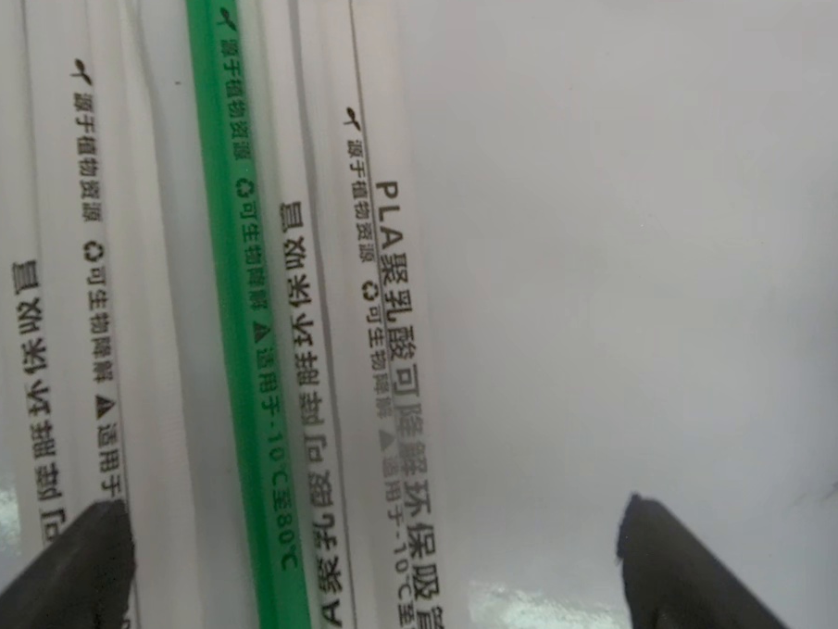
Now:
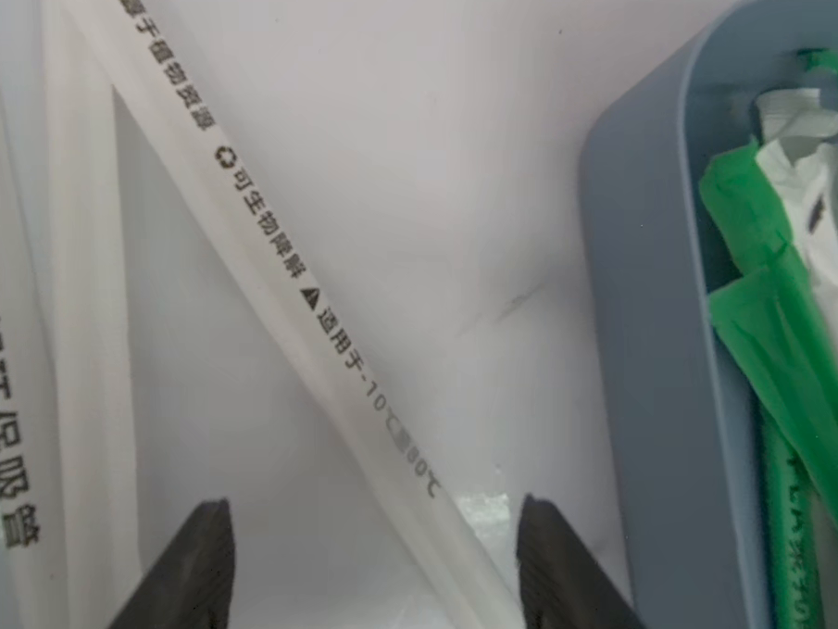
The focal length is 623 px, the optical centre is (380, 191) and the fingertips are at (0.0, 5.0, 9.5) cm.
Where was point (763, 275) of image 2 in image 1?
out of view
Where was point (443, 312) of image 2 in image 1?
[771, 489]
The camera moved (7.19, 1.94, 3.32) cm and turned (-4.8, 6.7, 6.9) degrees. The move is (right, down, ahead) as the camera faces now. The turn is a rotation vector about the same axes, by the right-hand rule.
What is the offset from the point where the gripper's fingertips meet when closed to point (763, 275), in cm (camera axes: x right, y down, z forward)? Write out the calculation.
Same point in image 1: out of view, so can't triangulate
Depth ≈ 12.8 cm
Right of the camera = (x - centre x) × depth / focal length = (763 - 380) × 12.8 / 623 = 7.9 cm
Down from the camera = (y - centre y) × depth / focal length = (275 - 191) × 12.8 / 623 = 1.7 cm
Offset = (right, down, depth) - fingertips = (7.9, 1.7, 12.8) - (0.0, 5.0, 9.5) = (7.9, -3.3, 3.3) cm
If I closed now, would that point be between the fingertips? no
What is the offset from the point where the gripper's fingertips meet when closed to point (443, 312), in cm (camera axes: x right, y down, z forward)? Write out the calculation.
Same point in image 1: (771, 489)
Lens distortion: small
With the camera's turn undone = (771, 489) rotated by (4.8, -6.7, -6.9) degrees = (692, 371)
Parallax in x = 692 - 443 = 249 px
Pixels from centre = 692 - 380 = 312 px
Depth = (focal length × move right - pixels from centre × move ahead) / parallax = (623 × 7.19 - 312 × 3.32) / 249 = (4479.37 - 1035.84) / 249 = 3443.53 / 249 = 13.8 cm
Right of the camera ≈ 1.4 cm
Down from the camera ≈ 2.5 cm
Offset = (right, down, depth) - fingertips = (1.4, 2.5, 13.8) - (0.0, 5.0, 9.5) = (1.4, -2.5, 4.3) cm
If I closed now, would that point be between the fingertips? no
